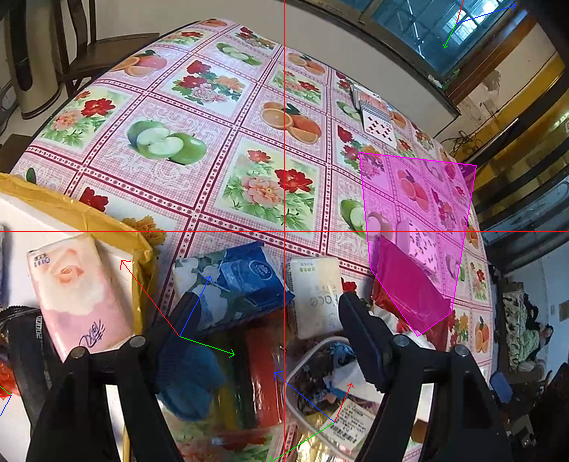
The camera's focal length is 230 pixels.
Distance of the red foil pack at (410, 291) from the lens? 8.6 inches, roughly.
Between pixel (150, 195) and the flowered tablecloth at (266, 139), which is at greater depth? The farther one is the flowered tablecloth at (266, 139).
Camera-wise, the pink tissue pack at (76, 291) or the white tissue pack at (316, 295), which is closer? The pink tissue pack is the nearer one.
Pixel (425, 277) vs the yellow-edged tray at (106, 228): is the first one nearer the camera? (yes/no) no
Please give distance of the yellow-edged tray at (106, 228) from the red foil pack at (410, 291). Close to 11.1 inches.
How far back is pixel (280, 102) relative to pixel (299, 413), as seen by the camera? Something like 7.1 inches.
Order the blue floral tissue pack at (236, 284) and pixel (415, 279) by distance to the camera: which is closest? It looks like the blue floral tissue pack at (236, 284) is nearer.
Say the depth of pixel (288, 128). About 11.0 inches from the camera.
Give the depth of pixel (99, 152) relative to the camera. It's about 6.1 inches away.
